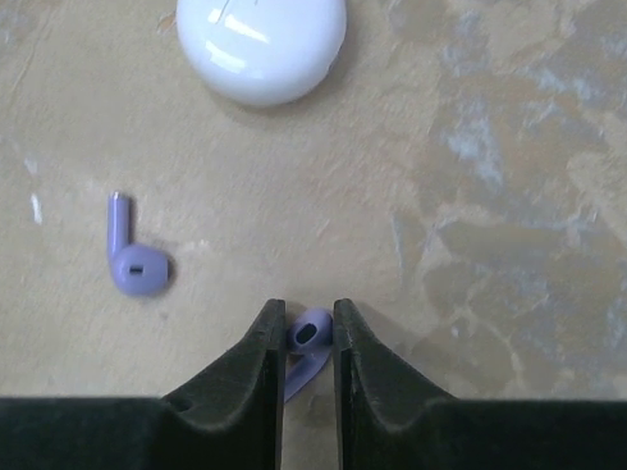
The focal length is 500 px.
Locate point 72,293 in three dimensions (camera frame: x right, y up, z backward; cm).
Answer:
(-7.5, -1.8, -15.6)

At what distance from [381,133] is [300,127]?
0.026 meters

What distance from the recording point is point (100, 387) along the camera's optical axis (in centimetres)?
15.3

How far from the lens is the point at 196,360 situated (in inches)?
6.02

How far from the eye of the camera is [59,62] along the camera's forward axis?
0.163 m

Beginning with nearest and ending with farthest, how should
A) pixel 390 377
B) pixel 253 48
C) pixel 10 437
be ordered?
pixel 10 437 < pixel 390 377 < pixel 253 48

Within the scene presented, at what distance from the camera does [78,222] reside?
15.8 centimetres

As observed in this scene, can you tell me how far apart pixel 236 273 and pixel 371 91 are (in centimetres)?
7.1

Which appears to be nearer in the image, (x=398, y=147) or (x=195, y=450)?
(x=195, y=450)

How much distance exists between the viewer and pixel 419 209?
15.5cm

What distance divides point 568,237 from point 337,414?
0.088 metres

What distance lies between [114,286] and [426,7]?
132 mm

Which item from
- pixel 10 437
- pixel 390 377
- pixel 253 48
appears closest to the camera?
pixel 10 437

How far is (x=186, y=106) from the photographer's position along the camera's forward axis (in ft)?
0.526

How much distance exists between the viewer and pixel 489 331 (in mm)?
151

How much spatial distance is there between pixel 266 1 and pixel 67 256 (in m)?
0.097

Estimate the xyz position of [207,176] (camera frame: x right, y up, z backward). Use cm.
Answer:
(-3.3, 1.8, -15.8)

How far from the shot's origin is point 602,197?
0.154 m

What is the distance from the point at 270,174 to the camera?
0.516 feet

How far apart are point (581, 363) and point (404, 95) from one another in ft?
0.321

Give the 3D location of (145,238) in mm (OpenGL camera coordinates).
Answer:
(-53, -1, -157)

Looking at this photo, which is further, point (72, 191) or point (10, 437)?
point (72, 191)

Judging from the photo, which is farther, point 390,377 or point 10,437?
point 390,377
